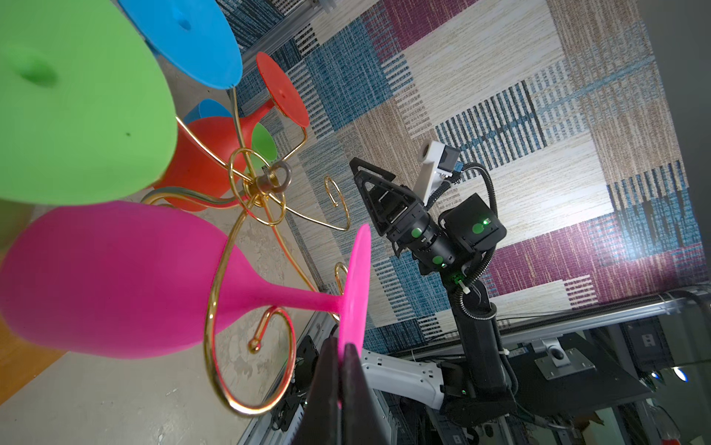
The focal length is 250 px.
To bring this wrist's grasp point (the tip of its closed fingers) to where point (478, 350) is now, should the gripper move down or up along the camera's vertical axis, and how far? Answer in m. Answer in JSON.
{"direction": "down", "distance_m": 0.164}

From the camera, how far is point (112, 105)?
83 millimetres

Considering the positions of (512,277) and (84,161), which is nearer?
(84,161)

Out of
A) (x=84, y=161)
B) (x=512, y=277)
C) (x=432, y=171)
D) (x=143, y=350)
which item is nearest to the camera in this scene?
(x=84, y=161)

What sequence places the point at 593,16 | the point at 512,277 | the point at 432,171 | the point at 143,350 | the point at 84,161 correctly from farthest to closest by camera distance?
the point at 512,277, the point at 593,16, the point at 432,171, the point at 143,350, the point at 84,161

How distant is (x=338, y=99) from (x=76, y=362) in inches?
28.03

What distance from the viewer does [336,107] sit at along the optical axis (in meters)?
0.733

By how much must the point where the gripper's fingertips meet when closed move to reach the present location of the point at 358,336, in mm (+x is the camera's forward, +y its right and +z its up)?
(7, 8, 5)

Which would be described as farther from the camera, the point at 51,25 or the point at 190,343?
the point at 190,343

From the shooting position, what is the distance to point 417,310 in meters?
0.809

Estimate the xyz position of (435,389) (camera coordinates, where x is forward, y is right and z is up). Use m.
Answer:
(0.486, 0.185, -0.319)

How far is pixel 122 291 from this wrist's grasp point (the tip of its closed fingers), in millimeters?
93

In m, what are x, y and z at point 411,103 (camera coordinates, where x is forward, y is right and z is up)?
(0.669, 0.189, 0.282)

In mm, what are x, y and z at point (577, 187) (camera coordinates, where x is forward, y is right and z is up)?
(604, 576, 64)

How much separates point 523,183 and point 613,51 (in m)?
0.292

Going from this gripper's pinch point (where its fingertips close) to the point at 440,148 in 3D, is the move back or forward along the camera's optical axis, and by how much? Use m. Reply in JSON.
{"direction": "forward", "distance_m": 0.256}

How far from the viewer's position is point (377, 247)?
0.791 meters

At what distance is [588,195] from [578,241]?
0.373 ft

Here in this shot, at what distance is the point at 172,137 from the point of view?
0.325 feet

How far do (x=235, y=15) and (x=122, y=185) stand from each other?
28.33 inches

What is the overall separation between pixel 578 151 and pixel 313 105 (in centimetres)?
68.7

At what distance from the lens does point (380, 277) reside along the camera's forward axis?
81.3 cm

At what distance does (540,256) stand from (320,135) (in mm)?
692

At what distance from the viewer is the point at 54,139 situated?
67 millimetres

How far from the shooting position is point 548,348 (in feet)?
2.258

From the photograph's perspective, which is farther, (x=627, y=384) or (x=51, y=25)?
(x=627, y=384)

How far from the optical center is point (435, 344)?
0.817m
